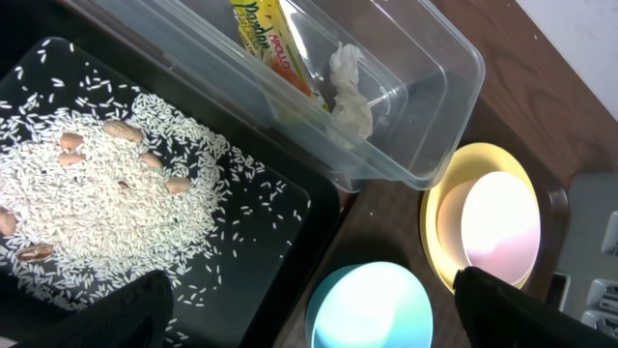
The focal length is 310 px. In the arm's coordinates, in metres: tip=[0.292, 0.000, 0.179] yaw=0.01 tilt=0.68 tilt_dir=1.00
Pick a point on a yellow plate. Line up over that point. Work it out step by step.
Yellow plate: at (481, 159)
Going straight down, the gripper lands at: (219, 233)
Error right in the picture: about 0.296 m
Error up in the picture: about 0.080 m
Picture right, in the arm's axes = (cos(yaw), sin(yaw)) = (cos(0.01), sin(0.01)) = (1.000, 0.010)
Picture up, in the arm's axes = (-sin(yaw), cos(yaw)) = (-0.010, 1.000)
Move = error right * picture right + error up * picture up = 0.296 * (1.000, 0.010) + 0.080 * (-0.010, 1.000) = (0.295, 0.083) m
New position = tip + move = (0.292, 0.000) + (0.295, 0.083) = (0.587, 0.083) m
Length of the move = sqrt(0.295^2 + 0.083^2) = 0.306 m
Lined up to begin with (within 0.02 m)? 0.306 >= 0.02, so no
